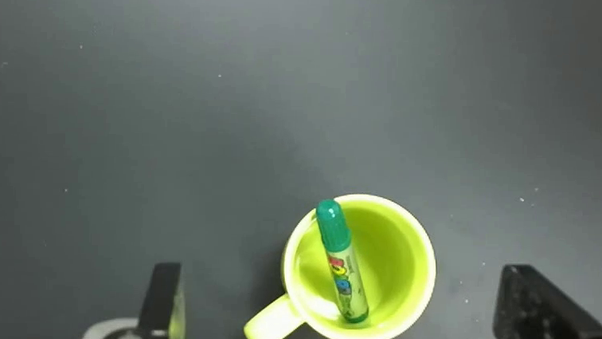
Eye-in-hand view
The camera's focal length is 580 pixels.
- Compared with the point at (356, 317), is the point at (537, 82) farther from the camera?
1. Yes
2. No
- 1
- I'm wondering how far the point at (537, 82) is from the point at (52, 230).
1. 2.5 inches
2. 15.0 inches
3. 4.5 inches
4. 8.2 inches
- 2
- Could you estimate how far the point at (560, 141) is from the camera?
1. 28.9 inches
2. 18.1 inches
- 2
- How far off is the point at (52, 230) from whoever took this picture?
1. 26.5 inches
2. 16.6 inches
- 2
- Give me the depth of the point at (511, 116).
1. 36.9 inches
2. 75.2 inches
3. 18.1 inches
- 3
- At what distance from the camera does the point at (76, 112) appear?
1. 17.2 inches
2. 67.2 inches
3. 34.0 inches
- 1
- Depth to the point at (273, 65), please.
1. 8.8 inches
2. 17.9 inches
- 2
